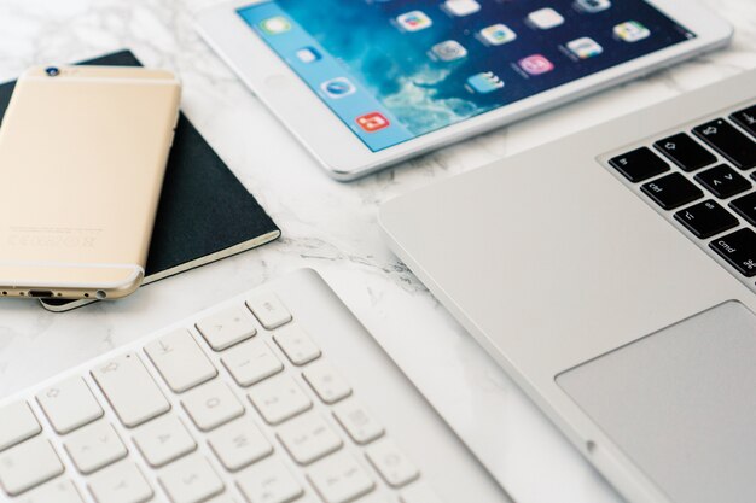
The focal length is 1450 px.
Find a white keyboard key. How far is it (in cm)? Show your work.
Location: (131, 390)
Edges: (106, 362), (153, 416)
Size in the image = sqrt((153 - 106)^2 + (416 - 362)^2) = 72 px
Actual size ≈ 2.2 cm
Depth = focal length * actual size / size in the image = 1450 * 2.2 / 72 = 44.3 cm
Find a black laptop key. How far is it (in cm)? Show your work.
Location: (672, 191)
Edges: (640, 188), (703, 192)
Size in the image = sqrt((703 - 640)^2 + (192 - 188)^2) = 63 px
Actual size ≈ 2.2 cm
Depth = focal length * actual size / size in the image = 1450 * 2.2 / 63 = 50.6 cm
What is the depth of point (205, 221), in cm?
51.7
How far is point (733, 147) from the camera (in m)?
0.52
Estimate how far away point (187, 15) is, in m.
0.63
